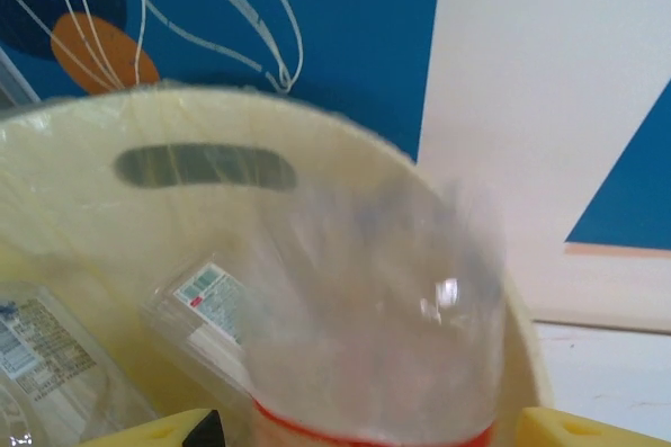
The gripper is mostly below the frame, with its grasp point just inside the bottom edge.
Input: depth from camera for the bin seen at x=100, y=222
In inches, please.
Output: 9
Input: To get my fingers lined up with the bin seen at x=100, y=222, which way and how far do I move sideways (inches)?
Output: left: 5
